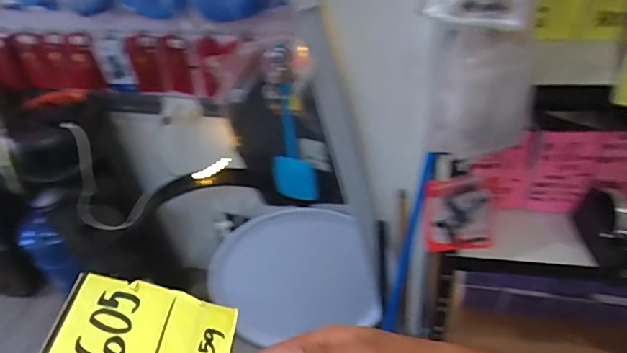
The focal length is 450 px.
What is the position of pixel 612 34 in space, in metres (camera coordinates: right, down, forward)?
(0.415, -0.197, 0.625)

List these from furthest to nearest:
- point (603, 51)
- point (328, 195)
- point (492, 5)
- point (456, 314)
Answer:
point (328, 195)
point (456, 314)
point (603, 51)
point (492, 5)

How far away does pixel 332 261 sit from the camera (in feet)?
4.71

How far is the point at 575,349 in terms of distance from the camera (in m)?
1.01

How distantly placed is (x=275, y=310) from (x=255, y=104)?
76.7cm

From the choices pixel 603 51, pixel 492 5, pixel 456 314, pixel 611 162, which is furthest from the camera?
pixel 456 314

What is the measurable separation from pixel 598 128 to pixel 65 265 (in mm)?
1671

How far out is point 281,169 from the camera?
4.026ft

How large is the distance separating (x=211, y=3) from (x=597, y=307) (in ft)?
3.55

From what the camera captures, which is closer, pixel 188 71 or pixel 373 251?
pixel 188 71

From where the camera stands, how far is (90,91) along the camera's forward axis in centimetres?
123.6

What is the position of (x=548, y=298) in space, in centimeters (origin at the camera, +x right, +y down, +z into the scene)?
(53.6, 27.8, 103.0)

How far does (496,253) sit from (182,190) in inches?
33.97

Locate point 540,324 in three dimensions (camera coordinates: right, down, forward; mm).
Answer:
(531, 345, 1054)

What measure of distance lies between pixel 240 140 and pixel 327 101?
0.29 meters

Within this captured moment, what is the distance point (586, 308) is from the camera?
1.02 m

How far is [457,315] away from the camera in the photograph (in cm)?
103.5

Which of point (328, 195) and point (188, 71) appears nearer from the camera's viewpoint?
point (188, 71)

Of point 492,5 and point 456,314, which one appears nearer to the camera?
point 492,5

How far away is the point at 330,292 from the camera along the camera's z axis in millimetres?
1472

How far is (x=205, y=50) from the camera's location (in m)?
1.09

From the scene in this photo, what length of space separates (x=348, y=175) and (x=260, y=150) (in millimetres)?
250

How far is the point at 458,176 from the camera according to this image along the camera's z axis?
2.253ft
